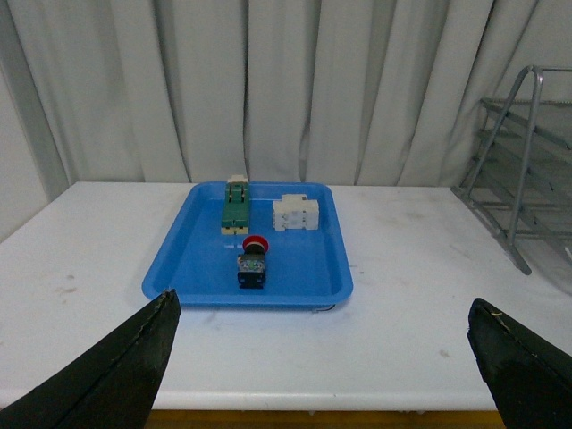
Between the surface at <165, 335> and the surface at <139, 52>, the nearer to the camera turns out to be the surface at <165, 335>.
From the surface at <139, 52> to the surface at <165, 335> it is 627 millimeters.
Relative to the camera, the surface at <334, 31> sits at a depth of 572 millimeters.
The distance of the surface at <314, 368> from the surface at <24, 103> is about 658 millimeters.
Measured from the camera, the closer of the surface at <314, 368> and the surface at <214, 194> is the surface at <314, 368>.
